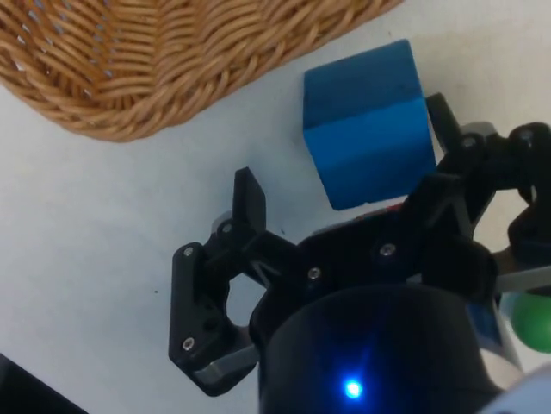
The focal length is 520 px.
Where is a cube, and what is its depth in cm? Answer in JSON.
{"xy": [369, 123], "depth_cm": 21.1}
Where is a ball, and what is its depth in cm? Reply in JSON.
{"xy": [529, 318], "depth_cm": 32.9}
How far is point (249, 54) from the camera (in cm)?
17.7
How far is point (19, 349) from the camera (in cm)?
44.6
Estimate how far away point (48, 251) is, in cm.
35.5
